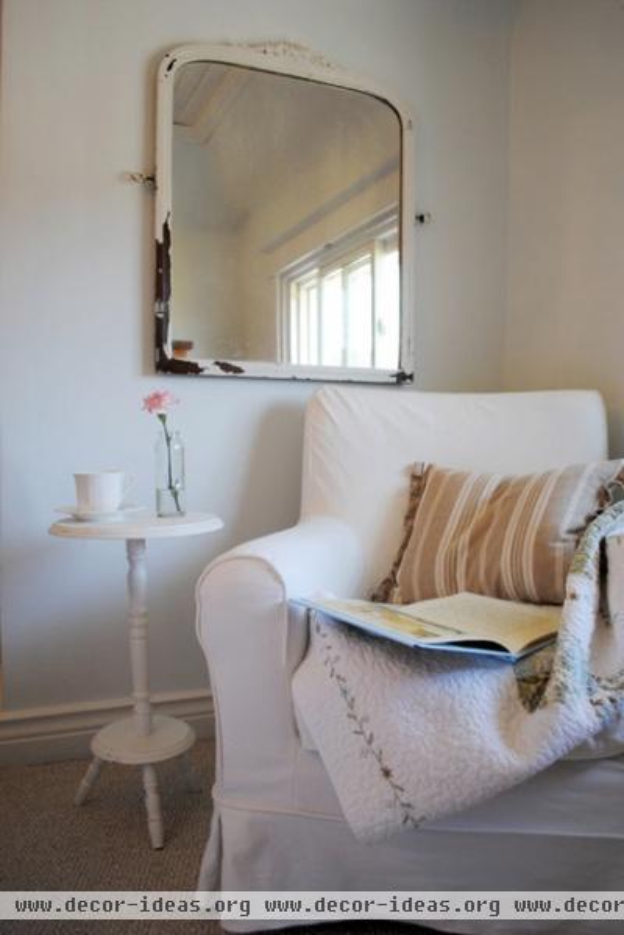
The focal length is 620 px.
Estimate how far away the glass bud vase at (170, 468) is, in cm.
137.8
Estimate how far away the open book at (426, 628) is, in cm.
91.7
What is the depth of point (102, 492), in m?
1.192
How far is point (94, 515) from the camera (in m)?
1.190
